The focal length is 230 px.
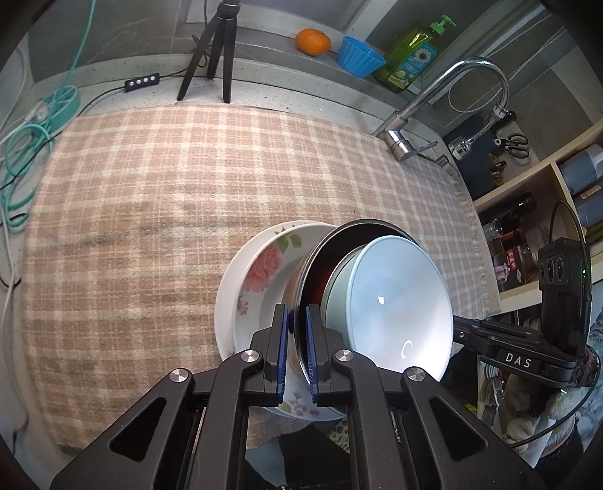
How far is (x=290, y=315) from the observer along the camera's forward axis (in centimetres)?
12.3

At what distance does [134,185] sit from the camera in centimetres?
20.2

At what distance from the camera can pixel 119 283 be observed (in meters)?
0.17

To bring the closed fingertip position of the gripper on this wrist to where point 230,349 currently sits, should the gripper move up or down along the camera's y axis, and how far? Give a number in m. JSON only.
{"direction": "down", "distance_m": 0.043}

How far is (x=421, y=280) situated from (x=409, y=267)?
0.02 m

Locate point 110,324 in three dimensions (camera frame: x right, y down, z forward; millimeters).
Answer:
(-174, 69, 156)

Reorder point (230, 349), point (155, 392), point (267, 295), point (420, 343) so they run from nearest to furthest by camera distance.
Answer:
point (155, 392) < point (420, 343) < point (230, 349) < point (267, 295)

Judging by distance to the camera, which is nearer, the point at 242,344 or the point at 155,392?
the point at 155,392

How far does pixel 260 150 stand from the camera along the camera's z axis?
0.29 meters

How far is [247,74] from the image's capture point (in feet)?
1.18

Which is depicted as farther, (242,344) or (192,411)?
(242,344)

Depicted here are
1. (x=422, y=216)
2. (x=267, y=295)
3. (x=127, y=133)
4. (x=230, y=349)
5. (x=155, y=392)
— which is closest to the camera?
(x=155, y=392)

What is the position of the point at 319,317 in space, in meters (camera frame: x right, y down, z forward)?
(0.010, 0.032, 0.107)

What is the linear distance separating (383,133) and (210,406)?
0.50 metres

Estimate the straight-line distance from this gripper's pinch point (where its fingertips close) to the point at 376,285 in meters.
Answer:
0.06

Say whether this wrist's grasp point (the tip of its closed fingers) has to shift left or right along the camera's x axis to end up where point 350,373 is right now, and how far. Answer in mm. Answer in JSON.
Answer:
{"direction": "right", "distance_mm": 19}

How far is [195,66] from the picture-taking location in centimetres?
25.2

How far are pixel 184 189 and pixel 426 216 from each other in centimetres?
41.6

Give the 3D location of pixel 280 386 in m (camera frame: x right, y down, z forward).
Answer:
(-0.006, 0.046, 0.070)

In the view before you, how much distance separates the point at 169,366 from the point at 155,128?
0.28 metres

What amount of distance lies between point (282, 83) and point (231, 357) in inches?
20.14

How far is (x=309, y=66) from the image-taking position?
1.236 feet

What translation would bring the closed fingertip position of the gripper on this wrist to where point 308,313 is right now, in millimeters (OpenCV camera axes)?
(6, -4, -19)

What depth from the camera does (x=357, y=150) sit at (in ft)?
1.25

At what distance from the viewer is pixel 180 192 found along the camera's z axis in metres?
0.22

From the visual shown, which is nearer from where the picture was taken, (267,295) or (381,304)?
(381,304)

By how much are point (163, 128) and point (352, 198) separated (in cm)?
28.4
